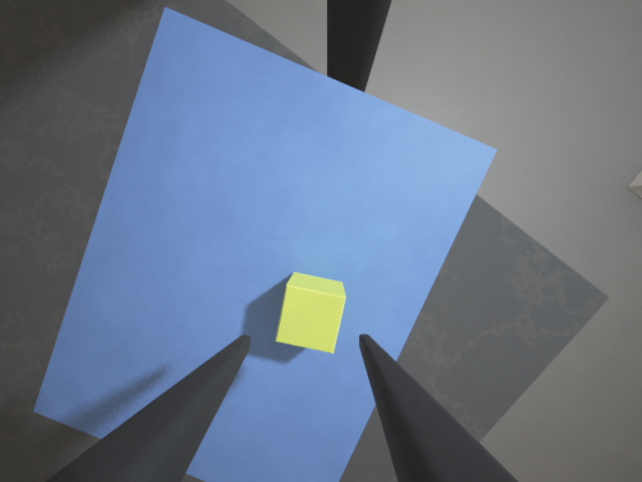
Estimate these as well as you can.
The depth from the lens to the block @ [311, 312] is 19.8 centimeters.
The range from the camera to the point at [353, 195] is 23.7 centimeters.
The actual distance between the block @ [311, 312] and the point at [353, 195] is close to 11.6 centimeters.
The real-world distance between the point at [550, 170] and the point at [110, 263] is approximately 138.2 centimeters.
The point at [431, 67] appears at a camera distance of 96.0 centimeters.
